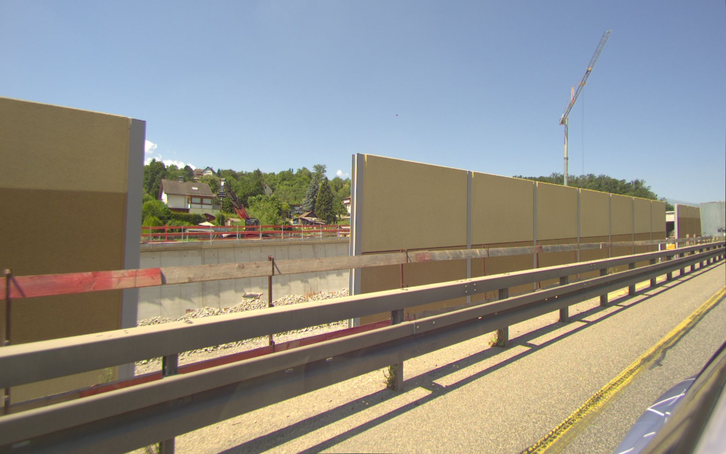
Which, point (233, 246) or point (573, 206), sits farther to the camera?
point (233, 246)

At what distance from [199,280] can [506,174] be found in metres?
22.4

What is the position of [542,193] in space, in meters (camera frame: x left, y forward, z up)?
(-8.05, 16.39, 1.24)

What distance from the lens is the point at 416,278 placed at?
10933 millimetres

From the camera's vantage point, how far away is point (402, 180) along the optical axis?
10.6m

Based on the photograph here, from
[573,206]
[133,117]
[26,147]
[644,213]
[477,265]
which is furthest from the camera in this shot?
[644,213]

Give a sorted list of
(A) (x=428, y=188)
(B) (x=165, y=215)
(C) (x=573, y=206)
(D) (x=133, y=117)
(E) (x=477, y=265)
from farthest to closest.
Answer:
(B) (x=165, y=215) > (C) (x=573, y=206) > (E) (x=477, y=265) > (A) (x=428, y=188) > (D) (x=133, y=117)

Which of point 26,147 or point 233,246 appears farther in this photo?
point 233,246

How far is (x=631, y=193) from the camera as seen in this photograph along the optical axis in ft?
82.0

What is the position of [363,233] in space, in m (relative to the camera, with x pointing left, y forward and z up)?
(-0.14, 9.70, -0.29)

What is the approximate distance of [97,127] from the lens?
237 inches

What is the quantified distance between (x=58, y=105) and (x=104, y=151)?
84 centimetres

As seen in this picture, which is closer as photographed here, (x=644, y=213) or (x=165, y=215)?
(x=644, y=213)

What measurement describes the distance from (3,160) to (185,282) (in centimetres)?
2316

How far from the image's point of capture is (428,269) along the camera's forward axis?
37.0 feet

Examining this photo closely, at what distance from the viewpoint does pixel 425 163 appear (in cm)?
1128

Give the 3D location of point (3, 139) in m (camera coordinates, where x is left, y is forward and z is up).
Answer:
(5.03, 5.32, 1.13)

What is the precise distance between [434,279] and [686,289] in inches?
241

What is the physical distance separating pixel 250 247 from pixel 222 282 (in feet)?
11.5

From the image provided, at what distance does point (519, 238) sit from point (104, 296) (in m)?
24.2

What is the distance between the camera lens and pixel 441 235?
11725 millimetres

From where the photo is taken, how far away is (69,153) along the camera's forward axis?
228 inches

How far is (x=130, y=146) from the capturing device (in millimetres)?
6350
